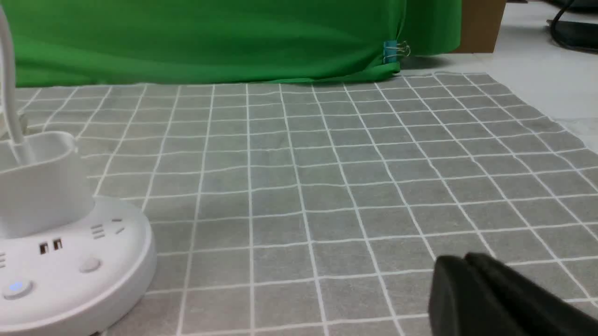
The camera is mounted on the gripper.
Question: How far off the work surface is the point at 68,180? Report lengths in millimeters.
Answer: 67

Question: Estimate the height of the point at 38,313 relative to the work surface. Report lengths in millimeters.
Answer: 31

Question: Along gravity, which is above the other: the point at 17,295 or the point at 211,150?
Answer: point at 17,295

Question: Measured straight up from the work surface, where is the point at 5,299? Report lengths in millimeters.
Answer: 33

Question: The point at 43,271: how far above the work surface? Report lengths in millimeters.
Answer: 33

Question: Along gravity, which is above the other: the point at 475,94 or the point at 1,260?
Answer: point at 1,260

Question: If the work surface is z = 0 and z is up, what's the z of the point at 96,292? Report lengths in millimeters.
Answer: 30

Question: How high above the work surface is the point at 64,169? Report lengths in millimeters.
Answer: 77

